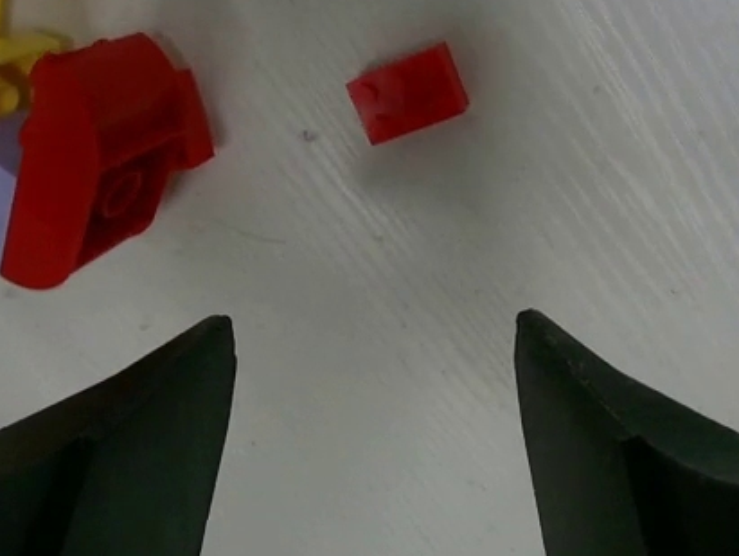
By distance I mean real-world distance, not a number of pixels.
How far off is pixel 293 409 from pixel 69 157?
0.355 ft

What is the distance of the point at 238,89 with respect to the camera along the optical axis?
18.0 cm

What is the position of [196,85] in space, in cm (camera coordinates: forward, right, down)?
(18.2, -4.4, -5.0)

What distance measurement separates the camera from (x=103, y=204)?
164 millimetres

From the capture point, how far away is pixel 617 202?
0.167 m

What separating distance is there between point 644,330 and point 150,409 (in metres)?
0.128

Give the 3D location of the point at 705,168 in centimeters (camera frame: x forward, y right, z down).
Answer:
(15.7, 7.7, -2.5)

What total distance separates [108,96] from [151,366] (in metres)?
0.067

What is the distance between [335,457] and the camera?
232mm

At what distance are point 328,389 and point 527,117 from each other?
0.339 feet

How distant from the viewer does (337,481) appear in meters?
0.237

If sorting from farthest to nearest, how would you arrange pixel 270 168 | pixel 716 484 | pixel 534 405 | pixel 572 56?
pixel 270 168
pixel 572 56
pixel 534 405
pixel 716 484

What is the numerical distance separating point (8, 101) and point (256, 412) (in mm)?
116

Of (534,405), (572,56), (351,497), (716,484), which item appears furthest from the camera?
(351,497)

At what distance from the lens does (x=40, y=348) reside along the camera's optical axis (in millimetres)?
246

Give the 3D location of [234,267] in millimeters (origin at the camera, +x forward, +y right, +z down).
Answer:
(207, -39, -3)

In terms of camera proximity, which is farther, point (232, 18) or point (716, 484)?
point (232, 18)

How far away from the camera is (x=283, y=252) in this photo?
0.200 metres

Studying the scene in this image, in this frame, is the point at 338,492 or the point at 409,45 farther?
the point at 338,492

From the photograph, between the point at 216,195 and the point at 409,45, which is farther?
the point at 216,195

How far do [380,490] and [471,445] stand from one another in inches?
1.50

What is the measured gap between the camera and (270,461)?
0.242 metres

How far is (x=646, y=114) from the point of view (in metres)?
0.156
